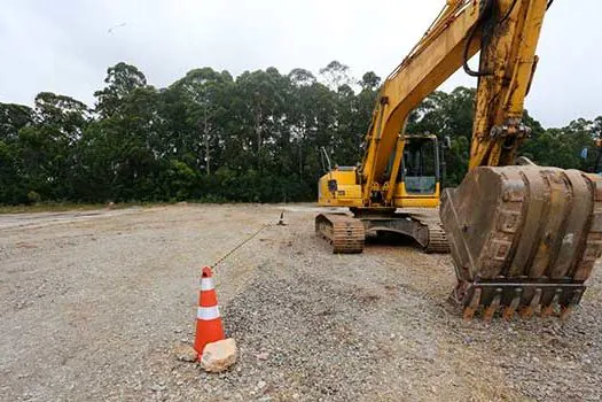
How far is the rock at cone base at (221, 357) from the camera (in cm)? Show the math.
Endpoints: (200, 355), (238, 355)
Real size ≈ 27.4 cm
Size in the image = 238 - 200 = 38 px
Focal length ≈ 350 px
Distance from the camera = focal length × real size / size in the image = 350 × 27.4 / 38 = 252.4 cm
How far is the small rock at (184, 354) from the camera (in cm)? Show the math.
Endpoints: (174, 353), (196, 353)
Real size ≈ 17.5 cm
Size in the image = 196 - 174 = 22 px
Distance from the camera = focal length × real size / size in the image = 350 × 17.5 / 22 = 278.4 cm
